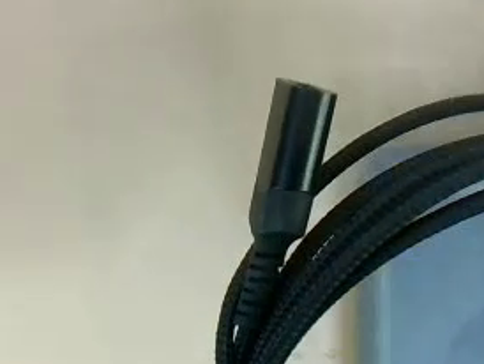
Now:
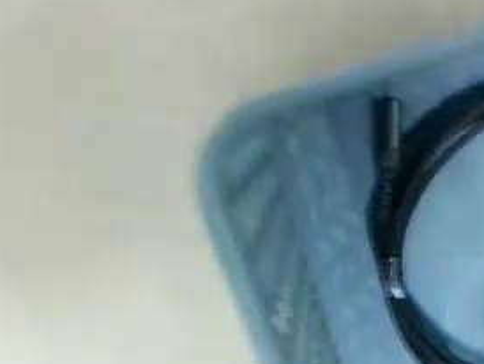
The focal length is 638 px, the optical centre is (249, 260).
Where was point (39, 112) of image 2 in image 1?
[167, 103]
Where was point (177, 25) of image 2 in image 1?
[313, 65]
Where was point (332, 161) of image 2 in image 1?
hidden
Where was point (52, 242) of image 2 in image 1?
[145, 219]
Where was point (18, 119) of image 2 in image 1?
[145, 104]
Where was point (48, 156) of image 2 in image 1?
[165, 144]
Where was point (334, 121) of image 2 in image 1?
hidden
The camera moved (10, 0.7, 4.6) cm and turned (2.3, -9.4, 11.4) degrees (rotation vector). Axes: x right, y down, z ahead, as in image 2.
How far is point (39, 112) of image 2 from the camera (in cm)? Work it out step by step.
Same point in image 1: (167, 103)
Lens distortion: too large to triangulate
Depth ≈ 29.8 cm
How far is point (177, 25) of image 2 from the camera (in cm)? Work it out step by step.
Same point in image 1: (313, 65)
Lens distortion: too large to triangulate
Depth ≈ 27.9 cm
